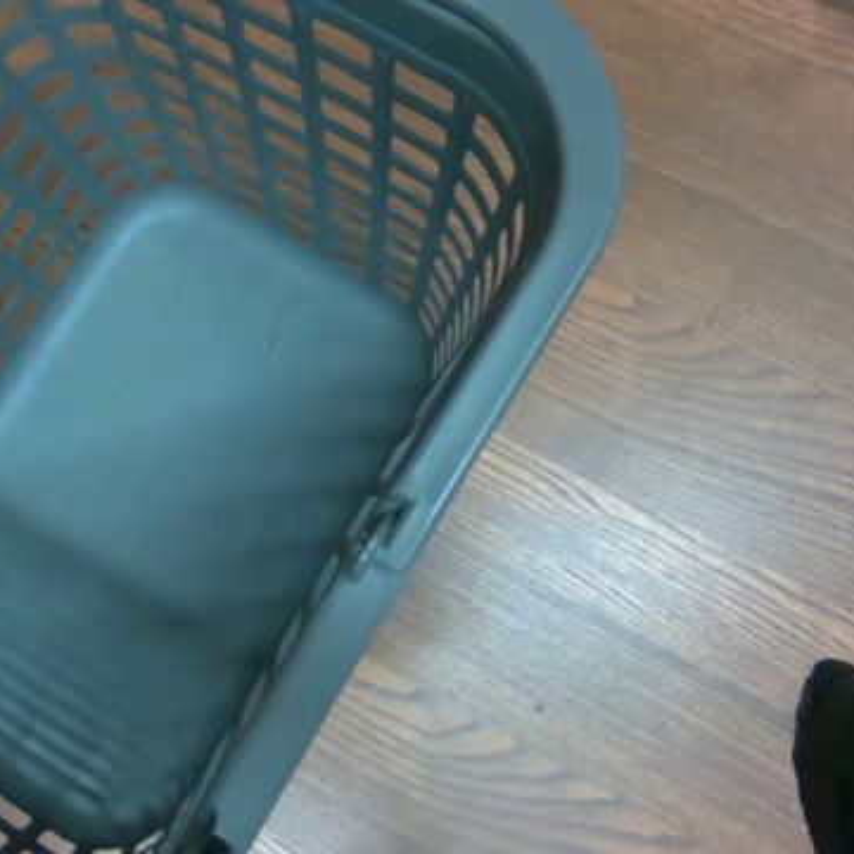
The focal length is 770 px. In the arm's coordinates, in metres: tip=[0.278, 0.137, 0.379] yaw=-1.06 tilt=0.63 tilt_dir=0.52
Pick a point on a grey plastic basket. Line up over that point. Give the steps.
Grey plastic basket: pixel (553, 164)
Spot straight below the gripper: (380, 629)
Offset right in the picture: about 0.050 m
Offset up in the picture: about 0.132 m
Picture right, in the arm's axes = (cos(yaw), sin(yaw)) = (cos(-1.06), sin(-1.06)) = (0.489, -0.872)
Picture up, in the arm's axes = (-sin(yaw), cos(yaw)) = (0.872, 0.489)
Move = offset right * picture right + offset up * picture up = 0.050 * (0.489, -0.872) + 0.132 * (0.872, 0.489) = (0.140, 0.021) m
Target = tip + move = (0.278, 0.137) + (0.140, 0.021) = (0.418, 0.158) m
Length of the move = sqrt(0.140^2 + 0.021^2) = 0.142 m
Already lined up (within 0.02 m)? 0.142 >= 0.02, so no
